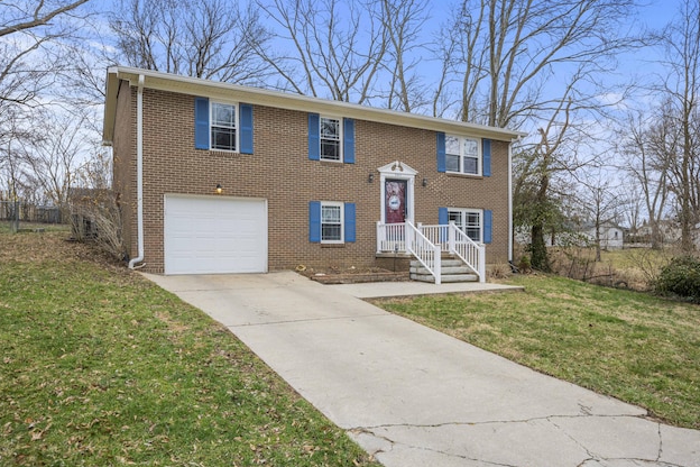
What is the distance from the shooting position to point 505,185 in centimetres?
1618

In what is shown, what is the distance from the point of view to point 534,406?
14.0 ft

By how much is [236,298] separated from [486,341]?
4.40 meters

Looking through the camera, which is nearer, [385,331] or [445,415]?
[445,415]

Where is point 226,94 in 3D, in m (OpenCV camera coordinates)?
(-3.04, -3.40, 11.47)

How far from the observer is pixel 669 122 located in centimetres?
1847

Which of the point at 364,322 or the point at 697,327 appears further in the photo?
the point at 697,327

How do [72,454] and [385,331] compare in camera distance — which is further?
[385,331]

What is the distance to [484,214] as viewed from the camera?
615 inches

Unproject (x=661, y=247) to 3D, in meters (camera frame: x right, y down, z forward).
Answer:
(8.88, 0.40, 13.39)

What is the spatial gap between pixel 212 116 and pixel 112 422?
9.32 m

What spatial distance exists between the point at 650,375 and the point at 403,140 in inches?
387

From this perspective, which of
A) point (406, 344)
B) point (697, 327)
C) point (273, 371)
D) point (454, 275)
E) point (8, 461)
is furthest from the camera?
point (454, 275)

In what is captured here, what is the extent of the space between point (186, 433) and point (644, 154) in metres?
23.4

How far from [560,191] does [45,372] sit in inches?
700

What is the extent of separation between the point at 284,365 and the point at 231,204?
24.4 ft

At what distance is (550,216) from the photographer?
16.8 metres

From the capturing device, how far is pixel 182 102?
11.1 m

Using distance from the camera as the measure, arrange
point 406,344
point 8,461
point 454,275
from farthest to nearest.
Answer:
point 454,275, point 406,344, point 8,461

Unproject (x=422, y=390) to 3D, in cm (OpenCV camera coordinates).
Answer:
(70, 151, 453)

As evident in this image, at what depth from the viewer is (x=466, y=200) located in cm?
1524

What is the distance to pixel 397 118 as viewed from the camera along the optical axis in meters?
13.8

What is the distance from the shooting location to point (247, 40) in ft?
80.0
